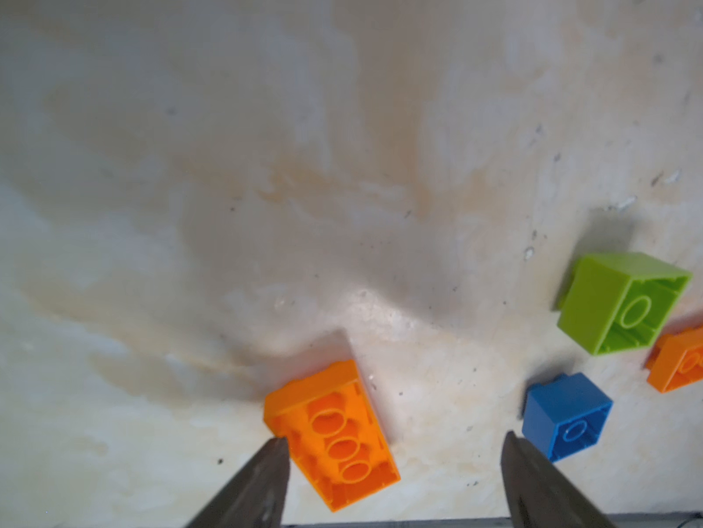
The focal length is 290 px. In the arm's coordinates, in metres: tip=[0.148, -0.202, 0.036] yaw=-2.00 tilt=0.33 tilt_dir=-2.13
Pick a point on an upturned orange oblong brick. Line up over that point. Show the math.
Upturned orange oblong brick: pixel (331, 434)
Where the gripper would land: (375, 407)
Offset right in the image ≈ -0.017 m
Offset up in the image ≈ -0.002 m
Image right, in the arm's axes = (cos(yaw), sin(yaw)) = (cos(-2.00), sin(-2.00)) = (-0.416, -0.909)
Image up, in the arm's axes = (-sin(yaw), cos(yaw)) = (0.909, -0.416)
Move = offset right * image right + offset up * image up = -0.017 * (-0.416, -0.909) + (-0.002) * (0.909, -0.416) = (0.005, 0.016) m
Target = tip + move = (0.148, -0.202) + (0.005, 0.016) = (0.153, -0.186) m
Length of the move = sqrt(0.005^2 + 0.016^2) = 0.017 m
Lined up before the move (within 0.02 m)? 0.017 < 0.02, so yes
